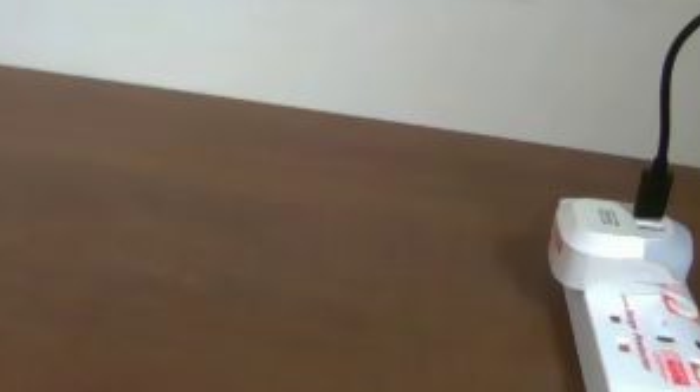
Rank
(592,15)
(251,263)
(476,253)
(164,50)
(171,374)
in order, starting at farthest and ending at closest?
(164,50) → (592,15) → (476,253) → (251,263) → (171,374)

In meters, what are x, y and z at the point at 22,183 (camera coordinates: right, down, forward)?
(-0.206, -0.008, 0.482)

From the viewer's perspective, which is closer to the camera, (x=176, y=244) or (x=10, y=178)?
(x=176, y=244)

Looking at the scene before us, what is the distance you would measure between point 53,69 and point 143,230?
25.5 centimetres

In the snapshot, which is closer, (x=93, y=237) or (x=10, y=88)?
(x=93, y=237)

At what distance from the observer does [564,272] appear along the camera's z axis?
404mm

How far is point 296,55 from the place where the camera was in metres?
0.609

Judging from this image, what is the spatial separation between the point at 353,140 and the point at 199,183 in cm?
13.5

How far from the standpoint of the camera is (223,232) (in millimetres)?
459

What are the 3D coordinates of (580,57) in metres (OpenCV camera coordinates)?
(0.177, -0.106, 0.587)

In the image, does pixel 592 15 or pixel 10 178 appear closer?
pixel 10 178

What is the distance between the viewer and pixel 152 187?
49.5 cm

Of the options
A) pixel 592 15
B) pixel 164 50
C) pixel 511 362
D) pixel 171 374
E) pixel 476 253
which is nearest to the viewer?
pixel 171 374

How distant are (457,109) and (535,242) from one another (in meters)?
0.165

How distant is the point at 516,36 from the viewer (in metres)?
0.584

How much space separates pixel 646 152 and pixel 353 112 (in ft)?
0.784

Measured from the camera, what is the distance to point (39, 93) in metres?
0.598

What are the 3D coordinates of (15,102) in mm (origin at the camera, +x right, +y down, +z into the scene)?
(-254, -71, 580)

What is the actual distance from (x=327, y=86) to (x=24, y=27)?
249 mm

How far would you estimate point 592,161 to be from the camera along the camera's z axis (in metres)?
0.604

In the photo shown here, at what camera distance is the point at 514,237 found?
1.616 feet

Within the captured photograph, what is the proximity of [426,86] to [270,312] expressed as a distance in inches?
10.96

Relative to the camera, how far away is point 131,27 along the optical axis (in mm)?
609
